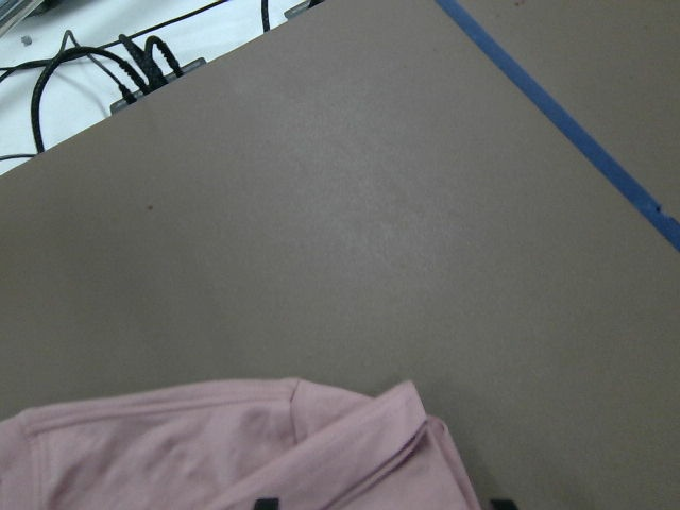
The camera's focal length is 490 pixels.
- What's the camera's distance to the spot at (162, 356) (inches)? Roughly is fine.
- approximately 9 inches
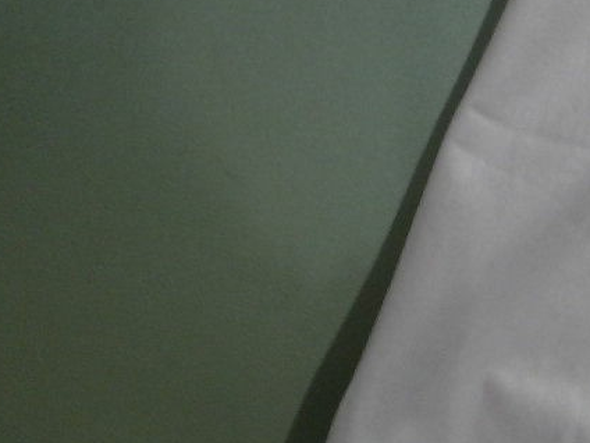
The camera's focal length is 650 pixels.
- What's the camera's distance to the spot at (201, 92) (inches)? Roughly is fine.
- approximately 6 inches
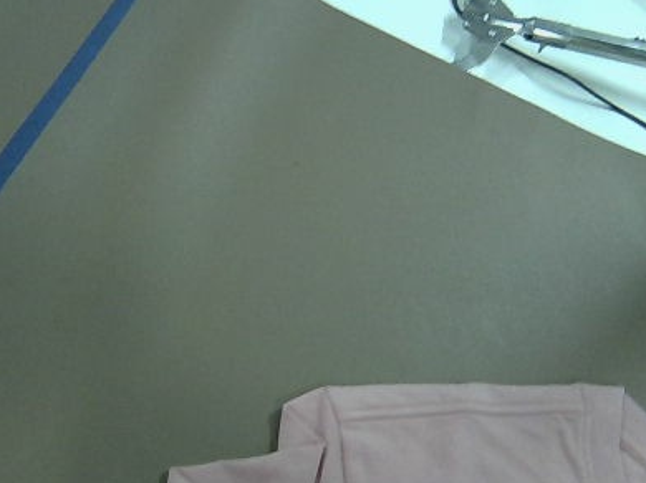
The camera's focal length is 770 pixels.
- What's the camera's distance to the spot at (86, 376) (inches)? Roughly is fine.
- approximately 13 inches
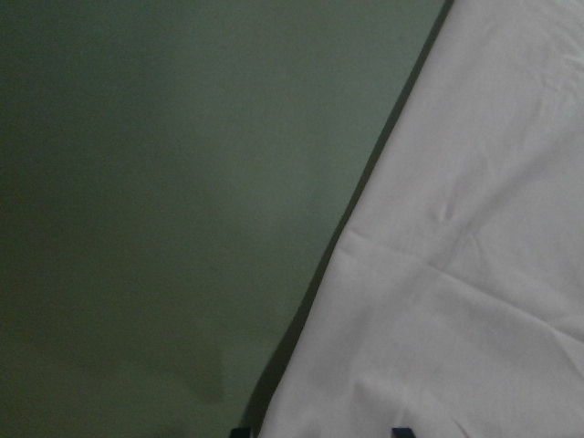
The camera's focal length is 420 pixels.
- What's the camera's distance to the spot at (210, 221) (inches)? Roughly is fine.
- approximately 7 inches
